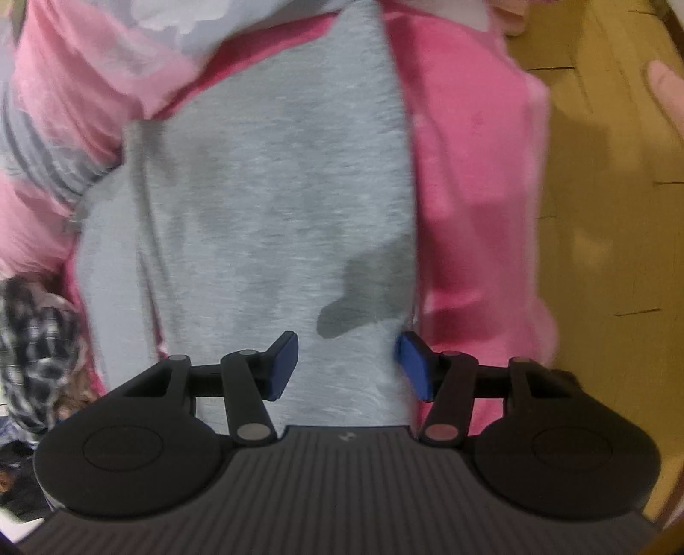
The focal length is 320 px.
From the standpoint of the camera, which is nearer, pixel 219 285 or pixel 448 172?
pixel 448 172

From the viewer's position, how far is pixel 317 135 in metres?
0.157

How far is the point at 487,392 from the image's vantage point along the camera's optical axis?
8.5 cm

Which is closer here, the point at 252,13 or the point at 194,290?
the point at 252,13

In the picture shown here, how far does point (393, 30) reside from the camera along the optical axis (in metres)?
0.139

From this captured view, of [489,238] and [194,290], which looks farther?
[194,290]

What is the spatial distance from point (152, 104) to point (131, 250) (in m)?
0.131

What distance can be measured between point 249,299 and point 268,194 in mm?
64

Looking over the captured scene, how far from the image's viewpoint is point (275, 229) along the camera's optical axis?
6.87 inches

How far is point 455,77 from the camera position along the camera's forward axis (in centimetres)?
13.7

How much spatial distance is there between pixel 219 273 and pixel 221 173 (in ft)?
0.213

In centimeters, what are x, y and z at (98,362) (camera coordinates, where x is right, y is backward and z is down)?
(-34.4, -32.8, 12.8)

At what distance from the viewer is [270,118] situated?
0.550 ft

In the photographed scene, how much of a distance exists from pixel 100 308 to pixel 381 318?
1.130 ft

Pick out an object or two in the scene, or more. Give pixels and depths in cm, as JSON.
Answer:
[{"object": "pink blanket", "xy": [470, 213], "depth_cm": 14.2}, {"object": "long grey pant leg", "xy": [278, 192], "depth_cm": 17.1}]

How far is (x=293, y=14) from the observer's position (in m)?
0.142

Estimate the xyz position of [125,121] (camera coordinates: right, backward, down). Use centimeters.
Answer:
(-19.3, -20.7, -13.0)

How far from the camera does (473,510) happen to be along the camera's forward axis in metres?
0.036
